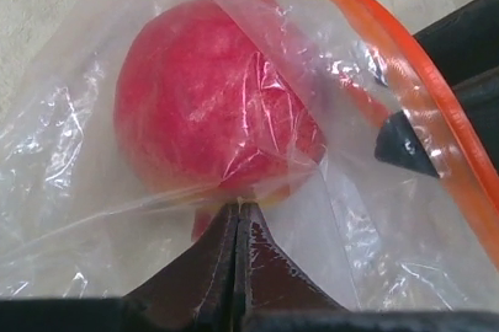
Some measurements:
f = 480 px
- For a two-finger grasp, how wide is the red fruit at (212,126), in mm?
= 55
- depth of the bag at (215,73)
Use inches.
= 5.5
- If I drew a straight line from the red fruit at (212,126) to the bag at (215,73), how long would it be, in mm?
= 16
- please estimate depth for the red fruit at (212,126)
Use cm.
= 13.7
